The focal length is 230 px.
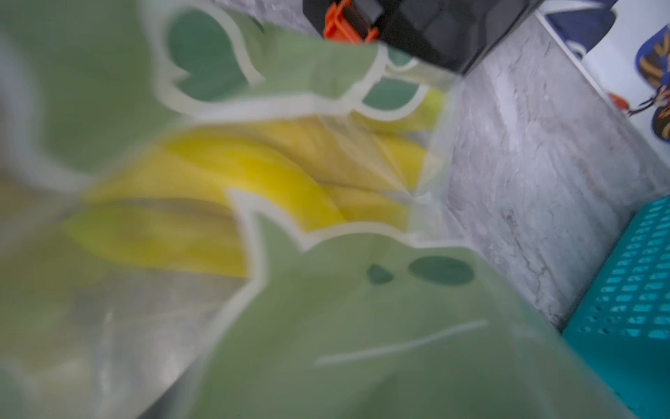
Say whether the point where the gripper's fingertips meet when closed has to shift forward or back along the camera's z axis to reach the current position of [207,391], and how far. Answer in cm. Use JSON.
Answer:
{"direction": "back", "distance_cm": 2.5}

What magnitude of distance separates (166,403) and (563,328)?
0.284m

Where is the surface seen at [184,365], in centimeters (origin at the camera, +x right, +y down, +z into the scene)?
(-7.2, 7.6, 12.0)

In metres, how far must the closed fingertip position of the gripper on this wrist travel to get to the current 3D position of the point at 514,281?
0.192

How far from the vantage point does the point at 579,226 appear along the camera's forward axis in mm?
228

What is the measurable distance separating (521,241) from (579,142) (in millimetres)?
143

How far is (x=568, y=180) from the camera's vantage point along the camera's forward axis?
0.778 ft

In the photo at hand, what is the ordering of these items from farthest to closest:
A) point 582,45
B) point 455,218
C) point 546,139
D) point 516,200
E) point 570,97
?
point 582,45 > point 570,97 > point 546,139 > point 516,200 > point 455,218

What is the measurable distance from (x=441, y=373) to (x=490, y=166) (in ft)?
0.677

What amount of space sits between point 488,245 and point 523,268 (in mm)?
40

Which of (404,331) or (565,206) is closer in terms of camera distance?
(404,331)

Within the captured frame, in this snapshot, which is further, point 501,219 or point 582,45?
point 582,45

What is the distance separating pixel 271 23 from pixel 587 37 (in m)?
0.390

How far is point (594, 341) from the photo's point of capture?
0.174m

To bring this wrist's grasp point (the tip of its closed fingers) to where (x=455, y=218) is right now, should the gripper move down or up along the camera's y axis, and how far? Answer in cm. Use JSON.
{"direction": "up", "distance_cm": 4.0}

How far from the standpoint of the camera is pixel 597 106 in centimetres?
27.3

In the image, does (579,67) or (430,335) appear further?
(579,67)

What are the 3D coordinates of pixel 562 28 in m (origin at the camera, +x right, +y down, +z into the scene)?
(0.297, -0.205, 0.291)

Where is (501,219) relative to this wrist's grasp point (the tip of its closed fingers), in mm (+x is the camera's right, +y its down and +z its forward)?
(156, -38, 113)

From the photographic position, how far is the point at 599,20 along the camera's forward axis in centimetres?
28.2

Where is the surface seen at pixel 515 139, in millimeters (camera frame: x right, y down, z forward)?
(189, -60, 231)

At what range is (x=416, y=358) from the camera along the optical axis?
3.33 inches

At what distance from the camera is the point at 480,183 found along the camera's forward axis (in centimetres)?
21.0

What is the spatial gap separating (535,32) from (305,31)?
0.279 meters

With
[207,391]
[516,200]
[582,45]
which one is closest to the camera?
[207,391]

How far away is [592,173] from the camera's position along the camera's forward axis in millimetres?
248

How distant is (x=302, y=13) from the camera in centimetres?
19.6
